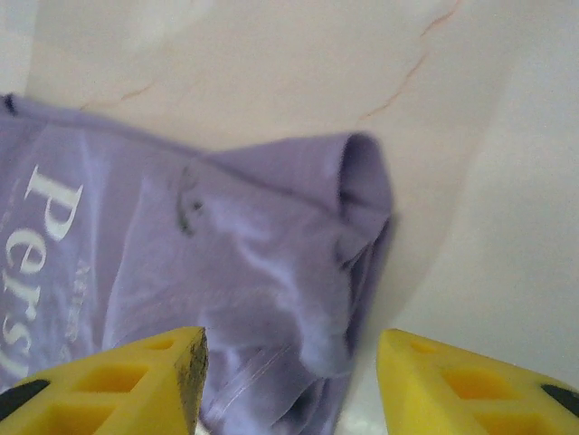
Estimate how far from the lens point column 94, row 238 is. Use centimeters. 19.9 cm.
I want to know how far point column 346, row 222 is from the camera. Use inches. 5.1 in.
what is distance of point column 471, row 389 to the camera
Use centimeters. 7.3 cm.
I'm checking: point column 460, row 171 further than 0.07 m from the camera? Yep.
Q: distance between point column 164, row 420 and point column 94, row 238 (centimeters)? 16.0 cm.
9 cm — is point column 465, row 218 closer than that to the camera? Nope.
